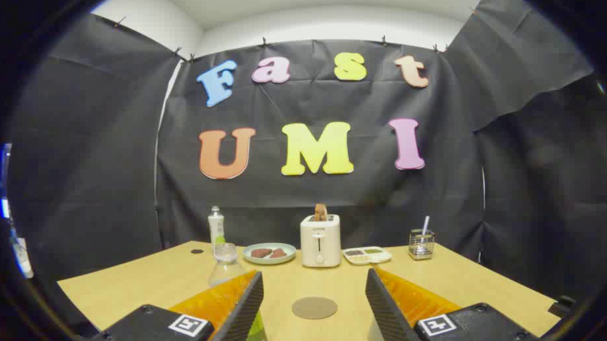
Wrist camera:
The camera is separated from the spot at pixel 278,73 by 1090 mm.
The camera is separated from the spot at pixel 306,134 by 1034 mm.
The camera is separated from the spot at pixel 148,214 by 854 mm.
The camera is separated from the spot at pixel 388,221 by 907 mm.
The camera is separated from the spot at pixel 253,44 by 1164 mm.
The camera is separated from the spot at pixel 189,63 by 1125 mm.
